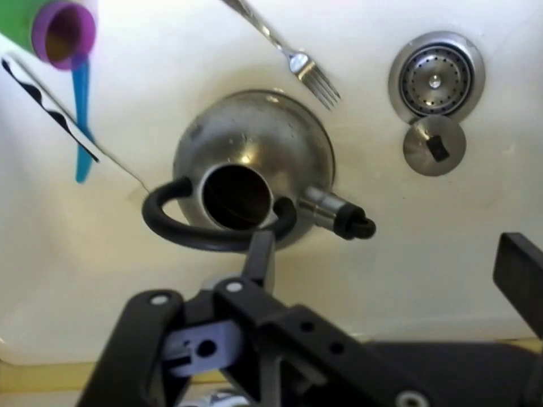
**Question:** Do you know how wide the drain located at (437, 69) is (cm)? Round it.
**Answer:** roughly 11 cm

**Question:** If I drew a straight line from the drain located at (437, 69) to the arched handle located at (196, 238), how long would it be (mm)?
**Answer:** roughly 341 mm

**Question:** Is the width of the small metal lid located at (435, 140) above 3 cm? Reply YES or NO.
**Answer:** YES

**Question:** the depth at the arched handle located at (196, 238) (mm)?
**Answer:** roughly 335 mm

